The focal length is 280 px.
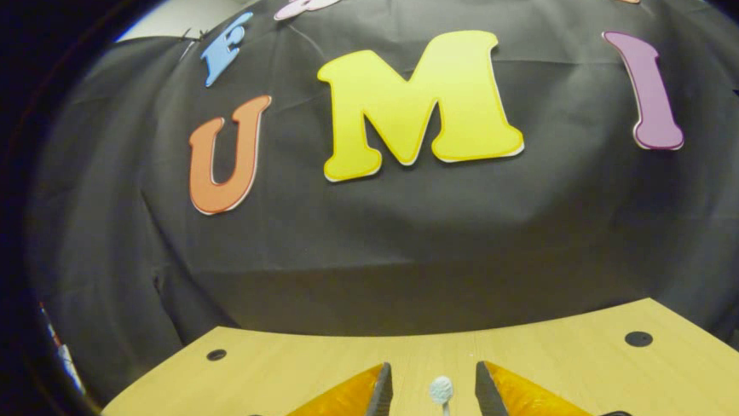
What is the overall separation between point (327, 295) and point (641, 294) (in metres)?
0.676

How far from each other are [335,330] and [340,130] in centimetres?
45.7

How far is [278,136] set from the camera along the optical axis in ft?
1.833

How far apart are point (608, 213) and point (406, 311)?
43.4 cm

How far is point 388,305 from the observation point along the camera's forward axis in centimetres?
48.6

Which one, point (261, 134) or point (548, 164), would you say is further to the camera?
point (261, 134)

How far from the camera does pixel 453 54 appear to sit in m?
0.427

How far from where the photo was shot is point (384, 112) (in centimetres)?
47.4

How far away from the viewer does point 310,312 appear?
53.8cm

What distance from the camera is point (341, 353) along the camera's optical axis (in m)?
0.438

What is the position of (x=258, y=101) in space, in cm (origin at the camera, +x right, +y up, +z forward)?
(-28.3, 30.0, 58.4)

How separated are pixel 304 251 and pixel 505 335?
1.391 ft

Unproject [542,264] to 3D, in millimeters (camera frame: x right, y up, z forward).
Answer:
(296, -106, 393)

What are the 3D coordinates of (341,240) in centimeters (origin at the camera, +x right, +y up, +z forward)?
(-5.3, -6.8, 50.5)

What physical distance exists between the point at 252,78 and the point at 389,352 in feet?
2.567

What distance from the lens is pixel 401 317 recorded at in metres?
0.481

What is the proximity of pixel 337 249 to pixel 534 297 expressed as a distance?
383 millimetres

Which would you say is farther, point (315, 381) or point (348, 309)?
point (348, 309)

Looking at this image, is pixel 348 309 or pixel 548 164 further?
pixel 348 309

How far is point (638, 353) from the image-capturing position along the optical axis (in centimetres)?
19.8

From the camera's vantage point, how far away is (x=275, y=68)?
22.79 inches
